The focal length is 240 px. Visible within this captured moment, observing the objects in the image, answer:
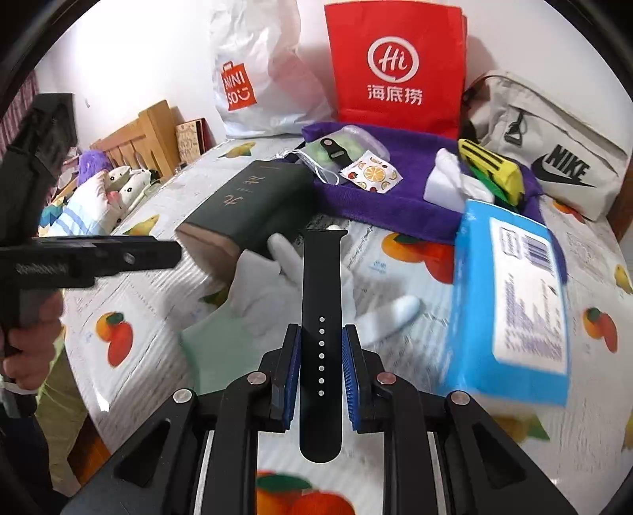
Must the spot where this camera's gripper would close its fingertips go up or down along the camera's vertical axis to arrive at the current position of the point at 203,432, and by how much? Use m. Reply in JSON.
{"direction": "down", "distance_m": 0.018}

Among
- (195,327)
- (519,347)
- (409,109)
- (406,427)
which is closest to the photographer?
(406,427)

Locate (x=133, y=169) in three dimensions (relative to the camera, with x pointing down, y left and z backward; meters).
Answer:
(-0.558, 1.050, -0.974)

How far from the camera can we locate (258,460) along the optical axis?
123 mm

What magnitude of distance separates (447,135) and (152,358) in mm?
500

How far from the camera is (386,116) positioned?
0.36 meters

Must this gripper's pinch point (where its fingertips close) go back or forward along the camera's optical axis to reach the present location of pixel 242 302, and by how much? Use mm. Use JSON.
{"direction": "forward", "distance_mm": 41}

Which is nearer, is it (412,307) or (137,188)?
(412,307)

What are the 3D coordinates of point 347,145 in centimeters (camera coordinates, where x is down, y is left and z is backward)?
(-17.0, -3.5, -30.5)

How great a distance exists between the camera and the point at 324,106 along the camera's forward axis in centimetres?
39.7

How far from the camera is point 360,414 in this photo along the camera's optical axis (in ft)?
0.21

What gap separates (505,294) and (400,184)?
8.22 inches

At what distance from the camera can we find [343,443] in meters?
0.13

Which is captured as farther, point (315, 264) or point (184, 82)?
point (184, 82)

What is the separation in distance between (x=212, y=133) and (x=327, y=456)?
92.7 cm

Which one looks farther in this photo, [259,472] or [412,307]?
[412,307]

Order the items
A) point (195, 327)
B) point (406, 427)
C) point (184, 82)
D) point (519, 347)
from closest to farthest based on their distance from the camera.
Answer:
point (406, 427)
point (519, 347)
point (195, 327)
point (184, 82)

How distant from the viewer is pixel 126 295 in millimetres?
222

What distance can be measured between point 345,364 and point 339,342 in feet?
0.06

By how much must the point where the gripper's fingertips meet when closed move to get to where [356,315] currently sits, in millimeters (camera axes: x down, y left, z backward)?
(-1, -26, -57)

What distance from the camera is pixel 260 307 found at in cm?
17.0

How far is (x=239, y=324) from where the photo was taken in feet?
0.57

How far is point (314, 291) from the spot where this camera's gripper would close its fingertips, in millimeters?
25

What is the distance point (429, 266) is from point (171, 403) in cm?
21.3

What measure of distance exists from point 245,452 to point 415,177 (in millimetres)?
334

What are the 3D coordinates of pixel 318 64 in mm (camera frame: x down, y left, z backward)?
(-419, 6, -367)

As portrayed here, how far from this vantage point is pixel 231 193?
0.670 feet
